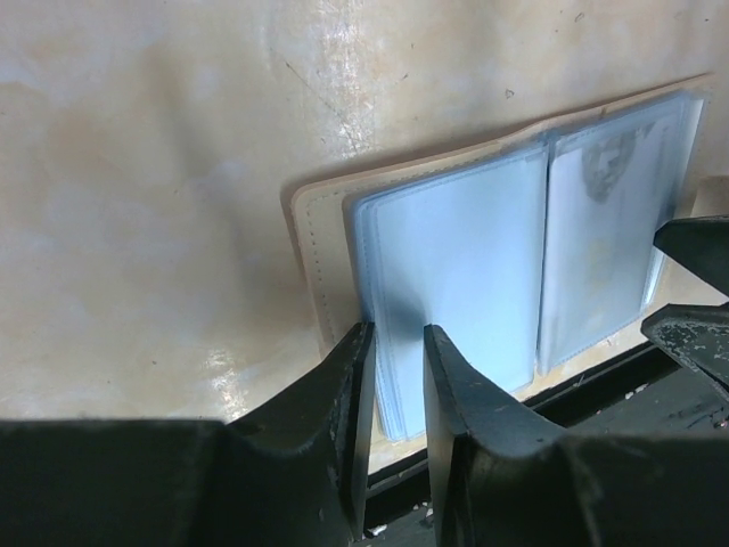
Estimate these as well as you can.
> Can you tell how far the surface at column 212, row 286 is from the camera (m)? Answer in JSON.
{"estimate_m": 0.126}
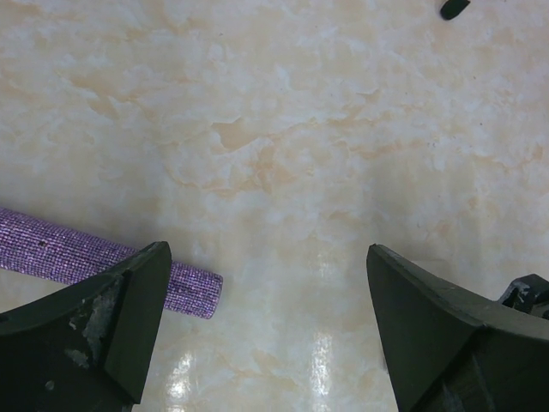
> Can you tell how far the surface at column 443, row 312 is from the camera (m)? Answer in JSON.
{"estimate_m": 0.084}
